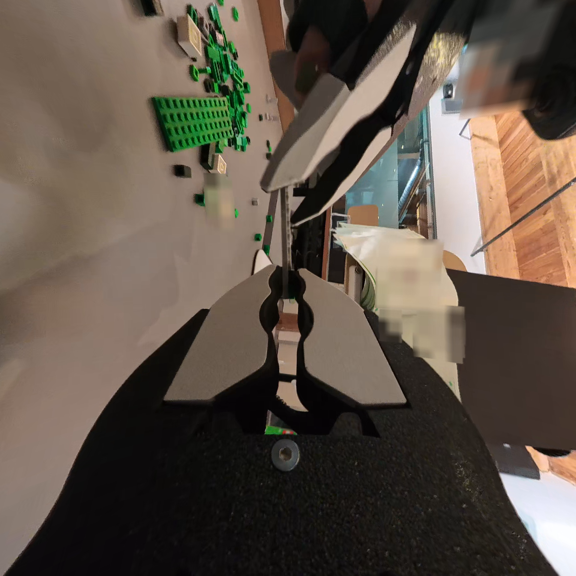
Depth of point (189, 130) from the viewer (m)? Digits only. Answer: 0.189
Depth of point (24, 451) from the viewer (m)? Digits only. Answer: 0.104
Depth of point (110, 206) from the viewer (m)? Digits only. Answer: 0.136
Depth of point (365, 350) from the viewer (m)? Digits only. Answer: 0.078
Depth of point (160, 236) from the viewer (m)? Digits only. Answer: 0.176
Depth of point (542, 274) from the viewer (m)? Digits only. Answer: 3.112
